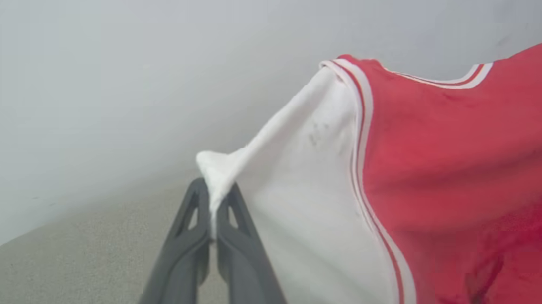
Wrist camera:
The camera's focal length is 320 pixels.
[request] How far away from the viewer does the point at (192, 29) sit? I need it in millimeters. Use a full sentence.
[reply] From the lens, the point at (192, 29) is about 546 millimeters away.
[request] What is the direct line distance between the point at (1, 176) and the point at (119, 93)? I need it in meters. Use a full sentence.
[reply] Going straight from the point at (1, 176) to the point at (119, 93) covers 0.299 meters.
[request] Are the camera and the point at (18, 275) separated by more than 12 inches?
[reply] yes
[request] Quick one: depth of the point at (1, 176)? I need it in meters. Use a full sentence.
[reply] Seen from the camera, the point at (1, 176) lies at a depth of 0.555 meters.
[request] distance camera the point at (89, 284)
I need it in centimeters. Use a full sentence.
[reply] The distance from the camera to the point at (89, 284) is 36.3 centimeters.
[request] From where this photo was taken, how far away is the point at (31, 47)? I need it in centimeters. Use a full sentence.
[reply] The point at (31, 47) lies at roughly 46.9 centimeters from the camera.
